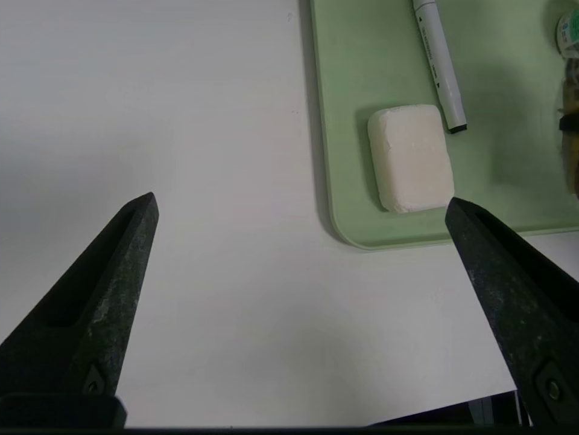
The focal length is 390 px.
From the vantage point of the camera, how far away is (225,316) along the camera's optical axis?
28.9cm

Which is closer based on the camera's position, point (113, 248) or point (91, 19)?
point (113, 248)

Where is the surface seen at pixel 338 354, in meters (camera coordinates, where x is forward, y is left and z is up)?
(0.314, -0.039, -0.110)

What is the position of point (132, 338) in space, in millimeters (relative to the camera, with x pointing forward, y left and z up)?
(268, 111, -85)

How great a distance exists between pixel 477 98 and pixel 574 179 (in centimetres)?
12.0

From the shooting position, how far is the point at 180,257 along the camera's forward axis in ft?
0.925

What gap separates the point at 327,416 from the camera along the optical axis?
12.07 inches

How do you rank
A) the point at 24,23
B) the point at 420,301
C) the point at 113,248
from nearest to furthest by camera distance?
the point at 113,248 → the point at 24,23 → the point at 420,301

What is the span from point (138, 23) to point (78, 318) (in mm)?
278

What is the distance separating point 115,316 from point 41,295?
211 millimetres

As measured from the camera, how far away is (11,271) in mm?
248

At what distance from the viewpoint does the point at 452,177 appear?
0.326 metres

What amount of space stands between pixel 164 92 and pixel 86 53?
60mm

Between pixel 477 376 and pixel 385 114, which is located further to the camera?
pixel 477 376

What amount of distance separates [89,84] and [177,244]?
0.430 feet

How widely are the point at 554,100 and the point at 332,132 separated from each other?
0.251 meters

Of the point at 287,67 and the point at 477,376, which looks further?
the point at 477,376

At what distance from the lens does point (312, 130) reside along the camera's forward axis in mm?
322

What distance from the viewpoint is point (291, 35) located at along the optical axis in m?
0.324

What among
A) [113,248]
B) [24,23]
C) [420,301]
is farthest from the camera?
[420,301]

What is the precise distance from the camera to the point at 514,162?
382mm

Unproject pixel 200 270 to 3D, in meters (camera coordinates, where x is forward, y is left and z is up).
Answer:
(0.286, 0.066, -0.039)

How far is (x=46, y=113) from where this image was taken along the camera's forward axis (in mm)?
262
